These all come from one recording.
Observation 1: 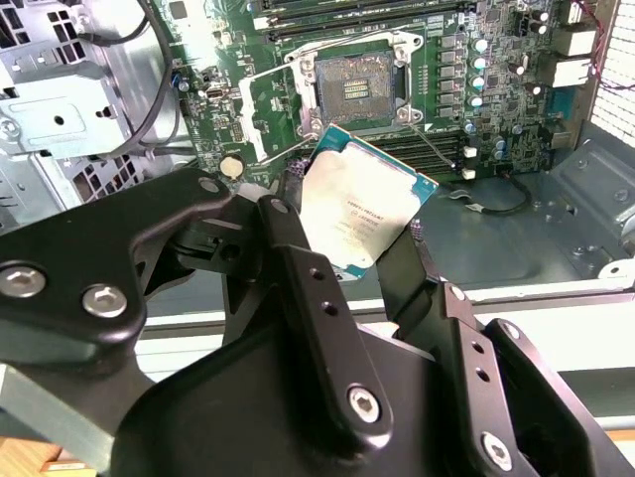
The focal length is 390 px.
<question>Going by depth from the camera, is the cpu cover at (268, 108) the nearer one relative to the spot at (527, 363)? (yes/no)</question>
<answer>no</answer>
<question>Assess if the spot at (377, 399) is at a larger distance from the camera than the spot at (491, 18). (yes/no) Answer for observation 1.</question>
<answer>no</answer>
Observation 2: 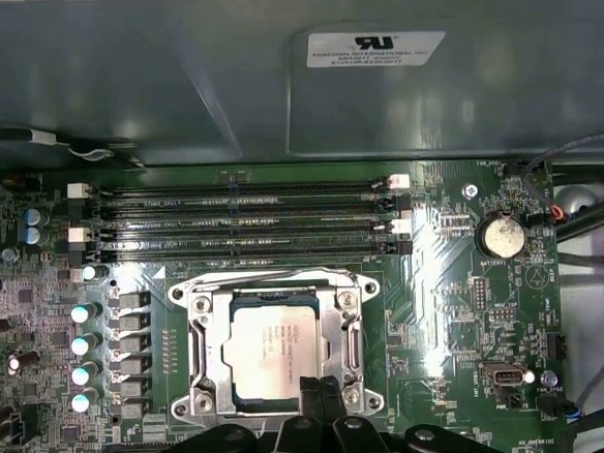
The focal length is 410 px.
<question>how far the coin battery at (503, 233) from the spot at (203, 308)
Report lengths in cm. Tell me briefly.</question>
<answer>Around 15.0 cm.</answer>
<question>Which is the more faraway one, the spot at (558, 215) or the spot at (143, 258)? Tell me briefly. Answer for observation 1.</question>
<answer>I think the spot at (558, 215).</answer>
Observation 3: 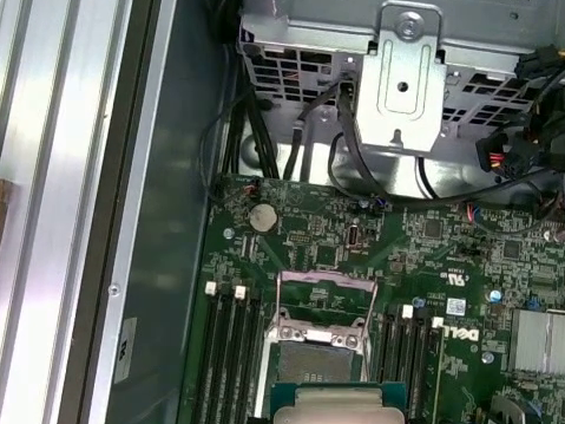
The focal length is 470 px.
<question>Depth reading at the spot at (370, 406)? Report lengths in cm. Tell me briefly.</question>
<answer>Looks like 14.7 cm.</answer>
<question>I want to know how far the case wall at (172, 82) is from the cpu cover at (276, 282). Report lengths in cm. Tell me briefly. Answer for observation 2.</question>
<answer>It's about 11.2 cm.</answer>
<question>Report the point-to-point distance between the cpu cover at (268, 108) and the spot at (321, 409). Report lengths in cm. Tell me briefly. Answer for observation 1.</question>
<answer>29.1 cm</answer>
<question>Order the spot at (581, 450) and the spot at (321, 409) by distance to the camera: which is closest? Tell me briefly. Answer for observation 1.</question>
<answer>Pretty sure it's the spot at (321, 409).</answer>
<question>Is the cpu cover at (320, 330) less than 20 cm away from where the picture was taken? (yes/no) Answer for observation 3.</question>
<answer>no</answer>
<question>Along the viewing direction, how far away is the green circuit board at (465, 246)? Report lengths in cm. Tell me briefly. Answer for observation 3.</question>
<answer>It's 32.9 cm away.</answer>
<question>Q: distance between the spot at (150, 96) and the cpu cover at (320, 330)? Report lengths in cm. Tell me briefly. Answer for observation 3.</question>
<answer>Around 19.5 cm.</answer>
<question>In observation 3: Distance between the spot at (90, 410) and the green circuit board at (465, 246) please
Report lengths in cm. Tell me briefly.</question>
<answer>Best guess: 25.9 cm.</answer>
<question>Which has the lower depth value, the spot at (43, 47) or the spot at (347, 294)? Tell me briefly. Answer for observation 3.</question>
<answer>Should be the spot at (347, 294).</answer>
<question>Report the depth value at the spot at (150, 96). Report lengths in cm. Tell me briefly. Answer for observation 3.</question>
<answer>Looks like 20.2 cm.</answer>
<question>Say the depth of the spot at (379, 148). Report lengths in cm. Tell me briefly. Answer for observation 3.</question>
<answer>I'd say 26.7 cm.</answer>
